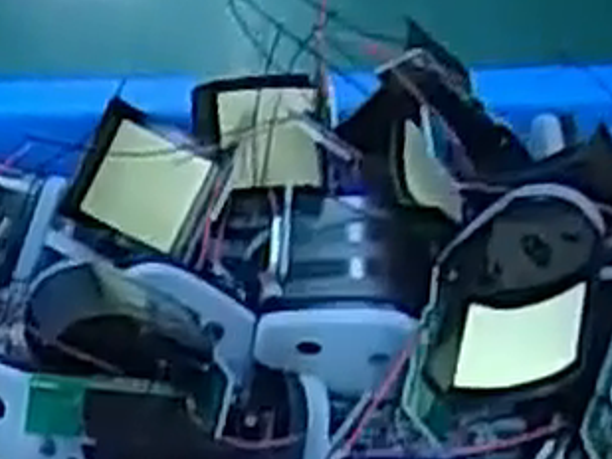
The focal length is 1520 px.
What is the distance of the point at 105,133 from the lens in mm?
370

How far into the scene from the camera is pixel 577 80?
15.76 inches

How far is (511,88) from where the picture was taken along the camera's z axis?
400mm

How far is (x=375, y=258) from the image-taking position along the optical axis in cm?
32.0

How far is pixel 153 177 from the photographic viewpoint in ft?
1.202

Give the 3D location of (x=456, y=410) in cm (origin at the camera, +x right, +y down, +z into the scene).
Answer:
(2.9, 3.5, 30.5)

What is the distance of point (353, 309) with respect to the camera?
12.26 inches

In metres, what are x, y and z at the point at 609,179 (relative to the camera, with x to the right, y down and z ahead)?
(0.061, -0.010, 0.316)

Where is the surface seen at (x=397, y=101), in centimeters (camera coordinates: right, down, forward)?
(2.0, -2.9, 34.7)

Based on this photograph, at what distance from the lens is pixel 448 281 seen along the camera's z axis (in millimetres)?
317

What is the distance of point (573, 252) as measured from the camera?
1.032 ft

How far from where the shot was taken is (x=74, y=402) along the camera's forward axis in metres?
0.295
